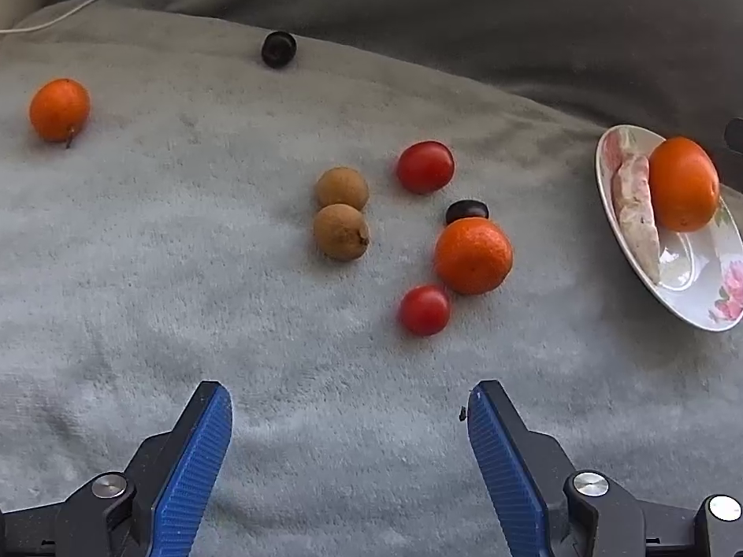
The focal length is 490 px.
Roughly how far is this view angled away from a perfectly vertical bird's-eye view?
Around 30°

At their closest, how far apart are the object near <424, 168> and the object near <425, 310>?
Around 6.6 cm

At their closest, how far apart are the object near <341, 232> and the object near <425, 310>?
Around 3.1 cm

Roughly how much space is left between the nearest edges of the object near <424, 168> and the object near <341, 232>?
Around 4.5 cm

